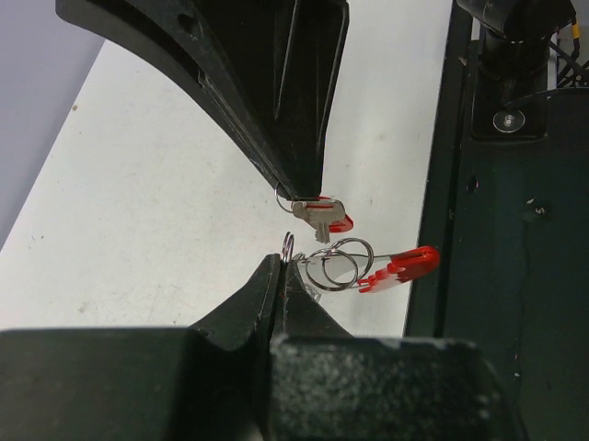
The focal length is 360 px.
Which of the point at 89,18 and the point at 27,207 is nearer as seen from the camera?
the point at 89,18

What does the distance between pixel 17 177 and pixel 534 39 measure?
0.818 metres

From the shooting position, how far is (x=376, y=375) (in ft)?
0.102

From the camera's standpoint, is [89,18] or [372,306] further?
[372,306]

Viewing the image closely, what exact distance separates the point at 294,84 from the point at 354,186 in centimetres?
29.9

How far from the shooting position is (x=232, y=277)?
44.7 centimetres

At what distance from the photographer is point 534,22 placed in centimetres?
31.5

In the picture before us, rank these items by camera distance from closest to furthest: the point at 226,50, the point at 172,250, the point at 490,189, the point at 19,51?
the point at 226,50 → the point at 490,189 → the point at 172,250 → the point at 19,51

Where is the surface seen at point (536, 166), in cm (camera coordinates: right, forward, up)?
(24.8, 36.4, 5.9)

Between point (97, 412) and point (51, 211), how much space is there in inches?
28.63

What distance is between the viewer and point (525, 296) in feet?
1.071

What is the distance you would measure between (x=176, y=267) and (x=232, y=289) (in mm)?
96

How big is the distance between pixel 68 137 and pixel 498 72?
0.728m

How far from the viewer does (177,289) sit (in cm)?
47.1

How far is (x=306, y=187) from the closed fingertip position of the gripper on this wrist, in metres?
0.036

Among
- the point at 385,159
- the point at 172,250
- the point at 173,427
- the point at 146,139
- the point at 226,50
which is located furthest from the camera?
the point at 146,139

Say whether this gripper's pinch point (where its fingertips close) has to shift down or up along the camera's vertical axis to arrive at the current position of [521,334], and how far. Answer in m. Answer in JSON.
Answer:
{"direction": "down", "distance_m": 0.080}

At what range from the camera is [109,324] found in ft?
1.613

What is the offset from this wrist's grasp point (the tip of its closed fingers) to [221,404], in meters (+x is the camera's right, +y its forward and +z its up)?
(-0.005, -0.097, -0.009)

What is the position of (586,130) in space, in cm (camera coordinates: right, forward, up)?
(29.5, 35.9, 9.5)

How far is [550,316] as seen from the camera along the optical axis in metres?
0.313

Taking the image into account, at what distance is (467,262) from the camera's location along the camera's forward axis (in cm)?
35.5

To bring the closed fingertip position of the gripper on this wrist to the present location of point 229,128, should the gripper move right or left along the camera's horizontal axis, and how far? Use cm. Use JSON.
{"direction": "left", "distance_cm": 2.3}

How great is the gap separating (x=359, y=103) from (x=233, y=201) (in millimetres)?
212

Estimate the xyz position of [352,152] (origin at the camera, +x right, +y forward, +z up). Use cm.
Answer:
(7.5, 45.0, 8.9)

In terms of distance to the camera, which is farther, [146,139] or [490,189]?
[146,139]

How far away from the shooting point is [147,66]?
686mm
